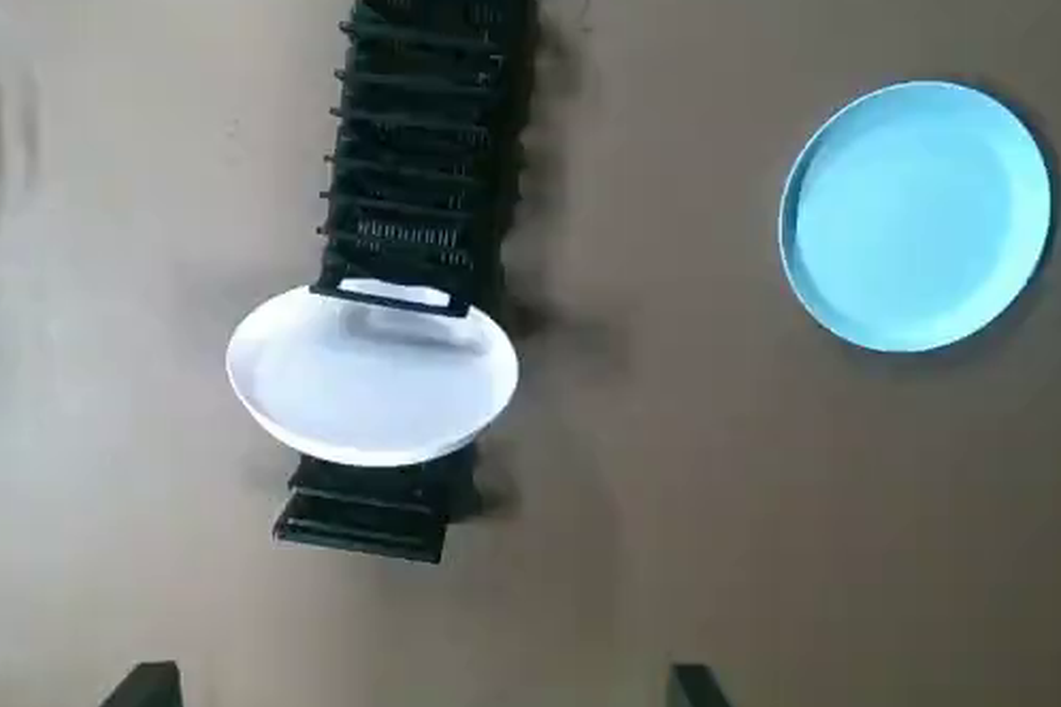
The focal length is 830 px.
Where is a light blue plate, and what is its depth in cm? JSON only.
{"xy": [915, 207], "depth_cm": 58.4}
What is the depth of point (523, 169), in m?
0.596
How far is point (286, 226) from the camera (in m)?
0.614
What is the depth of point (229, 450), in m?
0.651
